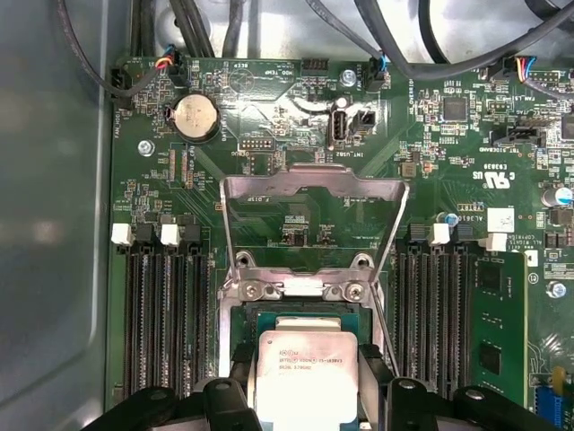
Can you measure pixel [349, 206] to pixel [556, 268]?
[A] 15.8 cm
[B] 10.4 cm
B

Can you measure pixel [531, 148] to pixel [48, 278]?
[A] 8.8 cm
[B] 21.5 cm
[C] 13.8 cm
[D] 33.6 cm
B

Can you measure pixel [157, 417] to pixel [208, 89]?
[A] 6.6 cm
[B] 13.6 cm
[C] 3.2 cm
B

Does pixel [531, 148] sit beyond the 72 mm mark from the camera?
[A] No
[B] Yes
B

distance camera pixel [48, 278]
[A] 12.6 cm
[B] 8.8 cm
A

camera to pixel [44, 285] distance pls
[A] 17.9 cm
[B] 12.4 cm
B

